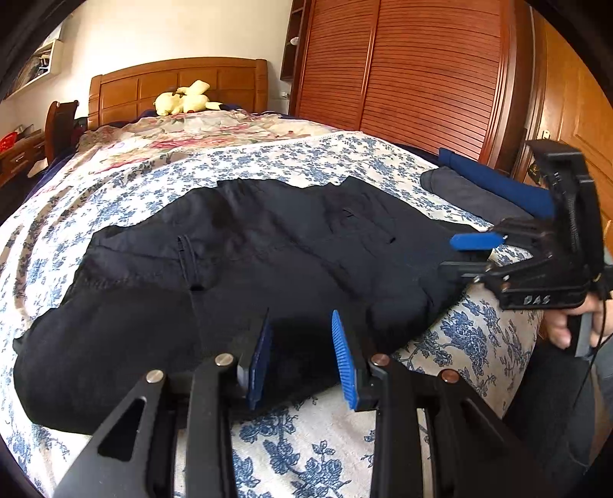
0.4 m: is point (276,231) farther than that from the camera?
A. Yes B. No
B. No
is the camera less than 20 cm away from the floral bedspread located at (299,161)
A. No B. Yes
A. No
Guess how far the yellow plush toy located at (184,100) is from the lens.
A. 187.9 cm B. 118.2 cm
B. 118.2 cm
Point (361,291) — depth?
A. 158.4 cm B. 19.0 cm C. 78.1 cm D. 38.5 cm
B. 19.0 cm
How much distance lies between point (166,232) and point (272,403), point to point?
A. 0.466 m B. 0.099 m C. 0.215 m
C. 0.215 m
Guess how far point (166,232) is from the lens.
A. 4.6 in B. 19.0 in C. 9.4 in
C. 9.4 in
